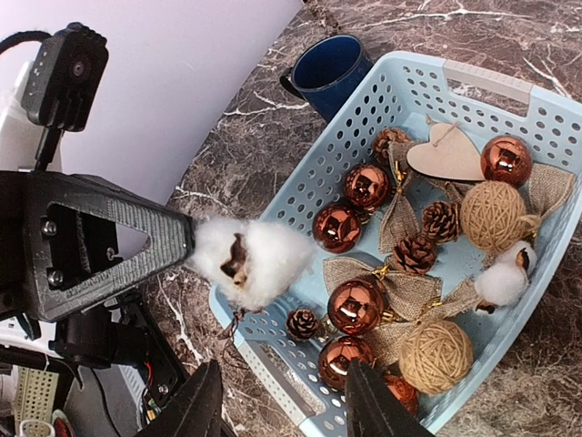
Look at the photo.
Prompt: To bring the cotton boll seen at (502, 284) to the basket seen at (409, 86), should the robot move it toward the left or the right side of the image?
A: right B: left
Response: B

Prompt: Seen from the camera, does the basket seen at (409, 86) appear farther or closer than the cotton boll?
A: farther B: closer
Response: A

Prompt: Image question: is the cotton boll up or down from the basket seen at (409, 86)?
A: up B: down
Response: B

